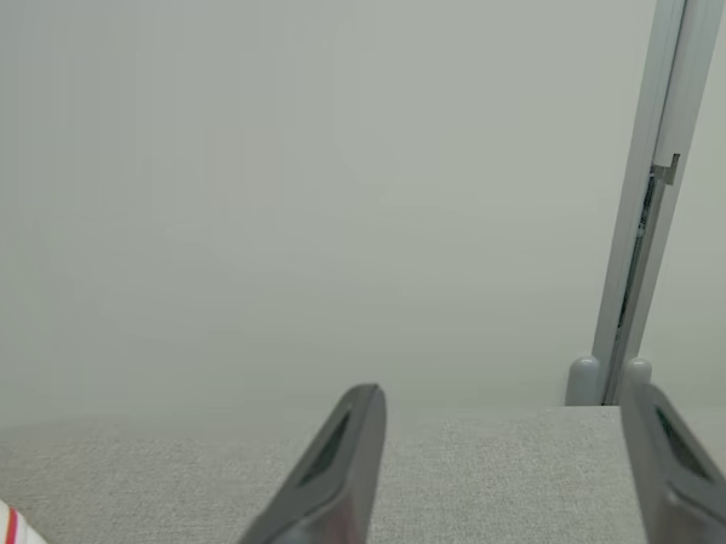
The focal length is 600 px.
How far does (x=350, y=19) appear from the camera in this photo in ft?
1.979

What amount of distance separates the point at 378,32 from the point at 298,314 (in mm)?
314

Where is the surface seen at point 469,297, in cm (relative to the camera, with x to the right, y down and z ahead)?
(12.3, 3.1, 70.0)

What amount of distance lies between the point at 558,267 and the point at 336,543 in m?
0.644

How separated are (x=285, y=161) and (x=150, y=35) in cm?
15.7

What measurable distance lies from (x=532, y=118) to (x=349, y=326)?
1.026 ft

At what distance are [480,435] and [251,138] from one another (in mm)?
403

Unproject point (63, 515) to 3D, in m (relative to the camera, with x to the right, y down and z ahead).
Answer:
(-0.148, 0.123, 0.333)

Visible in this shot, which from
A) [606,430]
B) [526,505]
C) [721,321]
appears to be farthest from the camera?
[721,321]

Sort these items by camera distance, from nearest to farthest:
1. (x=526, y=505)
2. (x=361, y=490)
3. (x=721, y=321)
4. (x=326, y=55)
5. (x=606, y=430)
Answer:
(x=361, y=490)
(x=526, y=505)
(x=606, y=430)
(x=326, y=55)
(x=721, y=321)

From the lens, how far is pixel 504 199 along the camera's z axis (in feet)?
2.151

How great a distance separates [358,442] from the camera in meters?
0.091

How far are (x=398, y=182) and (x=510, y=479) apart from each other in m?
0.392

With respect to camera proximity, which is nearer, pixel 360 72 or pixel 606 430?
pixel 606 430

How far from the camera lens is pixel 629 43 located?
1.929 ft

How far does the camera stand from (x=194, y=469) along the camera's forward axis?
1.189 ft

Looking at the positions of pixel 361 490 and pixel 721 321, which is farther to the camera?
pixel 721 321

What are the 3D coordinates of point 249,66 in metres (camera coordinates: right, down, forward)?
(-0.103, -0.194, 0.625)

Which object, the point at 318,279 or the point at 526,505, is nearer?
the point at 526,505

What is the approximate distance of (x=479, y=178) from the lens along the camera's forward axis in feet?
2.131

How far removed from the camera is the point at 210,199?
2.218 ft

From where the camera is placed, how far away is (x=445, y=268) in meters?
0.689

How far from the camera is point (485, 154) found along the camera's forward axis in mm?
639
